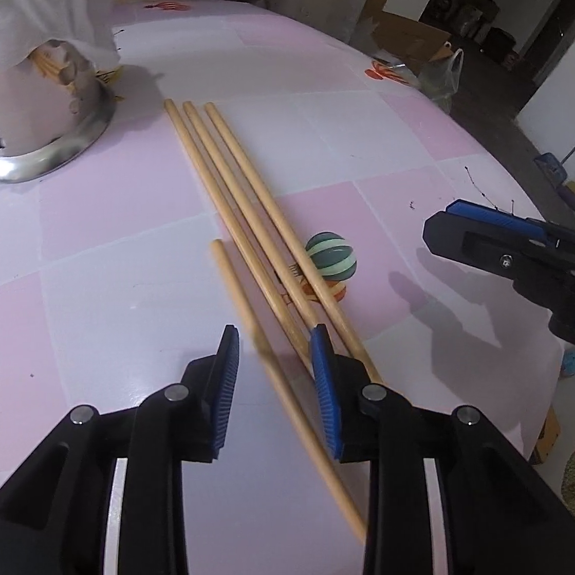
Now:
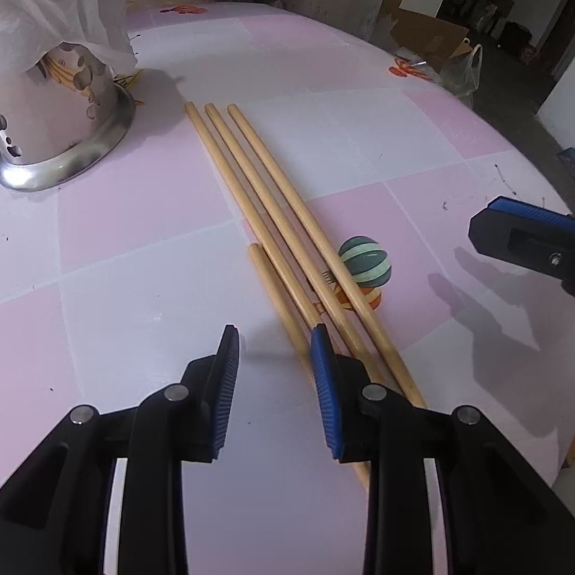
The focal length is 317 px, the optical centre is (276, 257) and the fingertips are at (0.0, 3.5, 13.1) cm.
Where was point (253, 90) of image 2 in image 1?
[231, 88]
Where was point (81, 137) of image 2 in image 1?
[64, 131]
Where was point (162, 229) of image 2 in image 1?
[138, 222]
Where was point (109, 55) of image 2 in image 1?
[93, 52]
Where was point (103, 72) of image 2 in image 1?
[87, 68]
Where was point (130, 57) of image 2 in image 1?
[113, 54]
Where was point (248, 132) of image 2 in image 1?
[223, 130]
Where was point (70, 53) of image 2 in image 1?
[57, 49]
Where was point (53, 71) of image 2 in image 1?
[39, 63]
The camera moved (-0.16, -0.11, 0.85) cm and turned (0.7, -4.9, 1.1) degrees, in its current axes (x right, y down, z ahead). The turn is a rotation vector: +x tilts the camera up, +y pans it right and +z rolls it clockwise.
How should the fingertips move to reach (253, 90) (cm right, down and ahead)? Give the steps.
Match in image 1: (231, 88)
Lens distortion: too large to triangulate
Depth ≈ 22.2 cm
Right of the camera ≈ -1.8 cm
Down from the camera ≈ -13.0 cm
Offset = (right, down, depth) - fingertips = (-1.8, -13.0, 22.2) - (0.0, 3.5, 13.1) = (-1.8, -16.5, 9.1) cm
Between the fingers? no
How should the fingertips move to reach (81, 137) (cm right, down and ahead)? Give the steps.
Match in image 1: (64, 131)
Lens distortion: too large to triangulate
Depth ≈ 16.0 cm
Right of the camera ≈ -12.1 cm
Down from the camera ≈ -7.4 cm
Offset = (right, down, depth) - fingertips = (-12.1, -7.4, 16.0) - (0.0, 3.5, 13.1) = (-12.1, -10.9, 2.9) cm
Between the fingers? no
